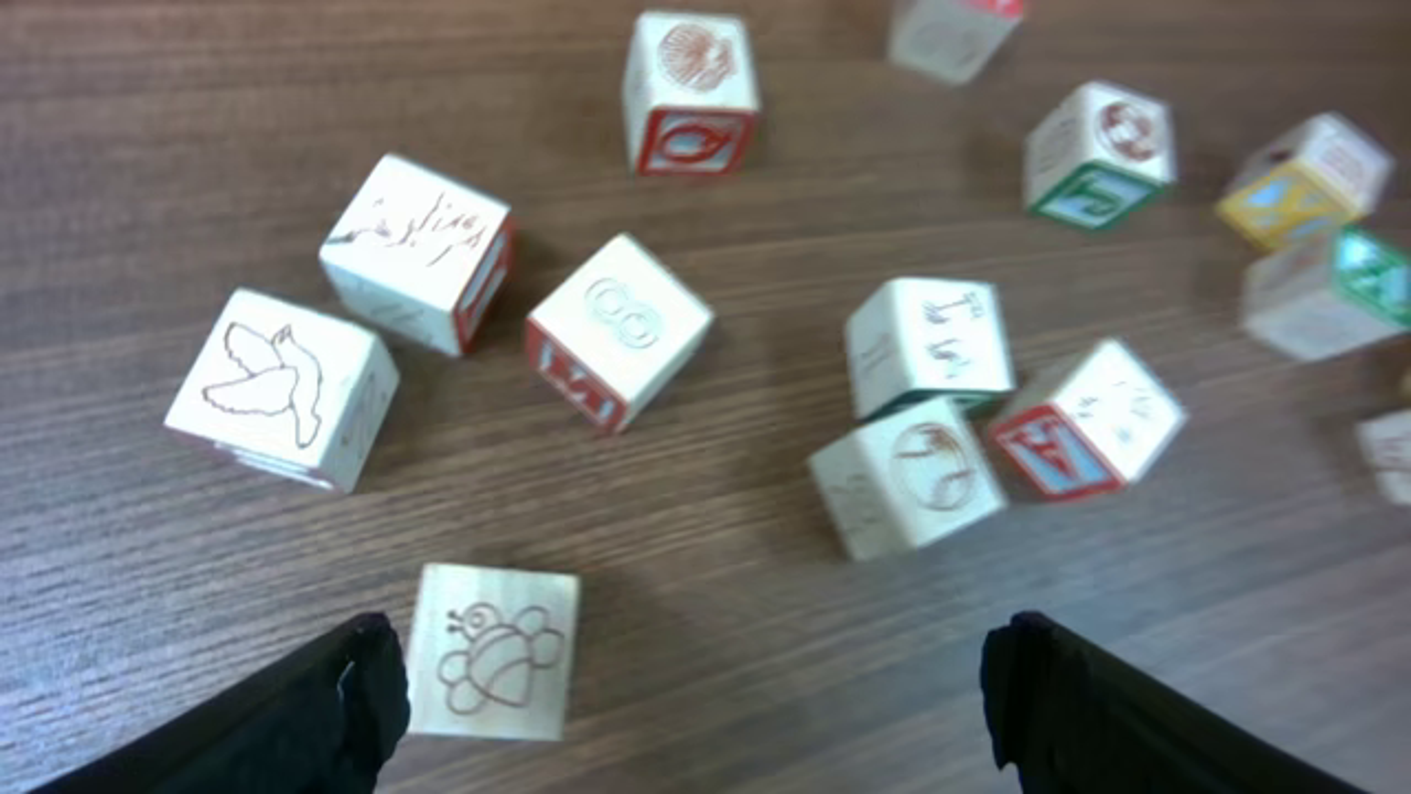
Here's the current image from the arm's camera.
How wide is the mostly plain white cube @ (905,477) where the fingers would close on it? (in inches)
1.6 inches
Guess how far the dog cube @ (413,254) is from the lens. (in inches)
6.1 inches
